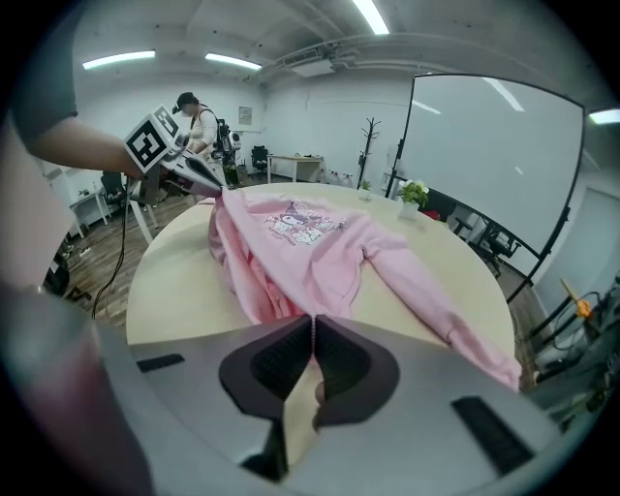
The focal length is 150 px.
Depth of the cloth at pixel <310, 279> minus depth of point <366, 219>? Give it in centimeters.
-17.0 centimeters
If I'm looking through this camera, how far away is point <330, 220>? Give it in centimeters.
36.7 centimeters
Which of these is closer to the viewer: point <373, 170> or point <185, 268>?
Point <185, 268>
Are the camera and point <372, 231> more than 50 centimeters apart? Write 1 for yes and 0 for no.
0
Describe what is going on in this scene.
A garment is spread on a round table in a bright room, held by a gripper in the foreground and another gripper to the left. In the background a person in a cap stands near some office furniture. A large whiteboard and a small potted plant are on the right.
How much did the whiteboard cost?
Can't tell from the photo
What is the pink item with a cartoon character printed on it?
A sweatshirt
